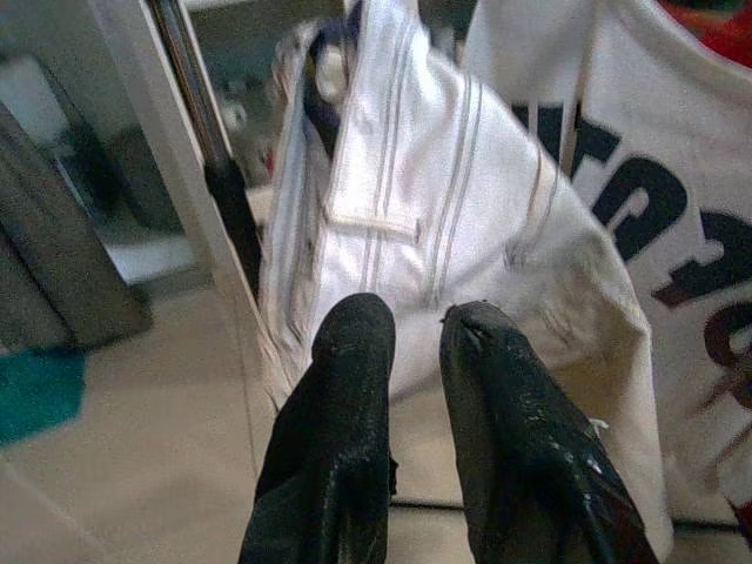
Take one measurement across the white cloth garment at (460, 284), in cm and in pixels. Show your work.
Real size ≈ 24.7 cm
Opposite edges: (261, 306), (623, 267)
Apparent size = √((623 - 261)² + (306 - 267)²) = 364 px
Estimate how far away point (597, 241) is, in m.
0.259
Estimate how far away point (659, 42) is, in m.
0.315
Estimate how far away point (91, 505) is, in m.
0.905
